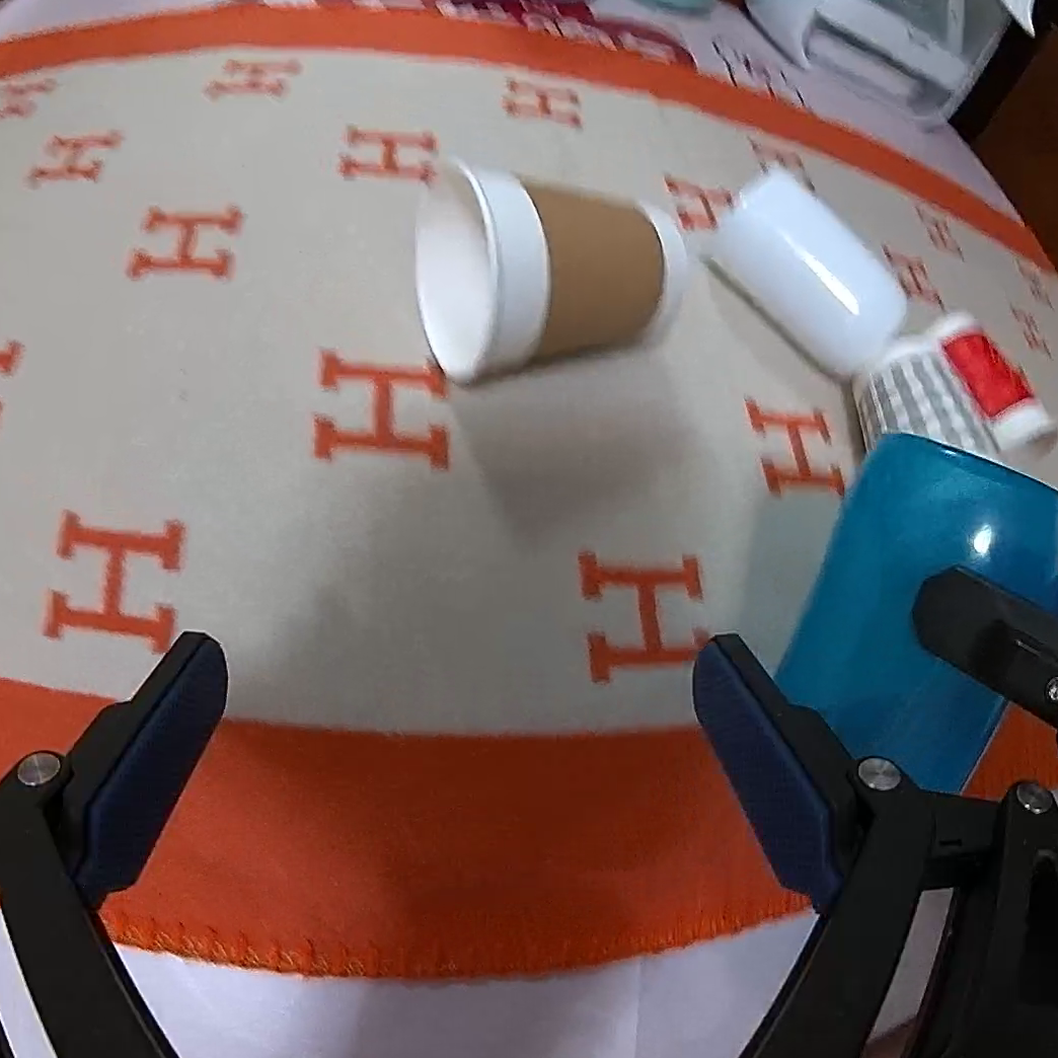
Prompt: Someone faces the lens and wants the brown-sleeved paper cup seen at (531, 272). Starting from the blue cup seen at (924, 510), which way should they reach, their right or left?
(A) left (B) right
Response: B

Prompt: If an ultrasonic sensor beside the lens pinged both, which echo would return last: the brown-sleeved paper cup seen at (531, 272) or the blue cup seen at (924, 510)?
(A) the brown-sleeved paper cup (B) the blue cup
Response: A

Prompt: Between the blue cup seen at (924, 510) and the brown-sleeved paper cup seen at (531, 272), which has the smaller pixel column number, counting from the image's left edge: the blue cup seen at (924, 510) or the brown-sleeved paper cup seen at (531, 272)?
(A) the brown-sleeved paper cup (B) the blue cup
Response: A

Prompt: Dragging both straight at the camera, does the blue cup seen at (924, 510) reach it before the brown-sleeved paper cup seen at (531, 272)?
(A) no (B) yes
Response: B

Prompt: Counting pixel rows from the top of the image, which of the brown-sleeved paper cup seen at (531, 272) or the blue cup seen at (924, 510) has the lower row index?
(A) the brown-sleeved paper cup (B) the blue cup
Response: A

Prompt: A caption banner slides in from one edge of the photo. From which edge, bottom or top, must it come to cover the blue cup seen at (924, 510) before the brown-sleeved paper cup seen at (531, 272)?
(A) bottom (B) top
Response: A

